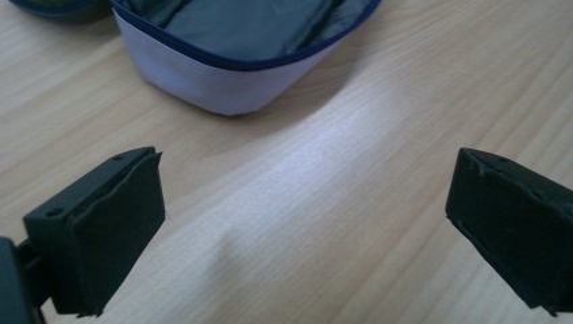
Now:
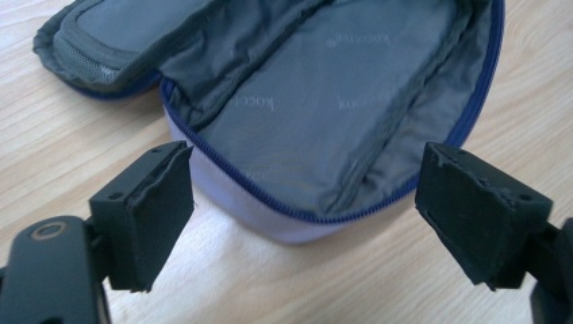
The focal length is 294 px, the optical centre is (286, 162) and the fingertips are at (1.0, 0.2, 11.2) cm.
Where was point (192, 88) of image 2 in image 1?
[141, 2]
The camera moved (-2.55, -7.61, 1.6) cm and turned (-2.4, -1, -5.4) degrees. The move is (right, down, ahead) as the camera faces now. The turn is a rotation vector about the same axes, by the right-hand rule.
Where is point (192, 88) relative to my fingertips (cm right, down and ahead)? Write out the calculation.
Match in image 1: (141, 2)
Lens distortion: small
Corrected for the turn = (141, 2) rotated by (2.4, 1, 5.4) degrees = (160, -26)
Shift in y = -26 − 88 = -114 px
Pixels from centre = -26 − 162 = -188 px
Depth = (focal length × move down − pixels from centre × move ahead) / shift = (294 × (-7.61) − (-188) × 1.6) / (-114) = (-2237.34 − (-300.8)) / (-114) = -1936.54 / (-114) = 17.0 cm
Right of the camera = (x − centre x) × depth / focal length = (192 − 286) × 17.0 / 294 = -5.4 cm
Down from the camera = (y − centre y) × depth / focal length = (88 − 162) × 17.0 / 294 = -4.3 cm
From the fingertips = (right, down, depth) − fingertips = (-5.4, -4.3, 17.0) − (1.0, 0.2, 11.2) = (-6.4, -4.5, 5.8) cm
Would the fingertips close on that exact spot? no
